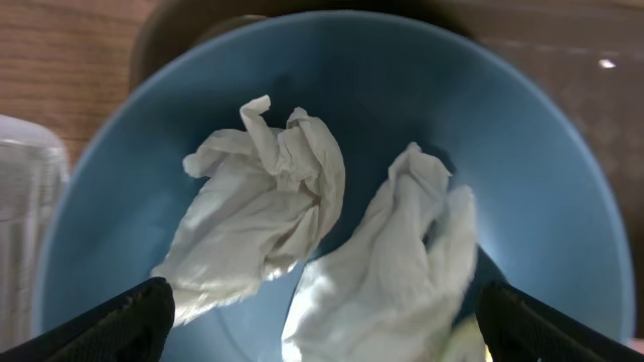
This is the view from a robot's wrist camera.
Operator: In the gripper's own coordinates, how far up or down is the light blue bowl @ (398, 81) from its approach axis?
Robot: Up: 2.0 in.
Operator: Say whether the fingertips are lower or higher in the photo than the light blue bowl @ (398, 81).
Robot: Lower.
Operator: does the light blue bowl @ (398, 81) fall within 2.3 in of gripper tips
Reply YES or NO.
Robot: NO.
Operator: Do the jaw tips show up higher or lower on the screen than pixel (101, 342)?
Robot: Higher.
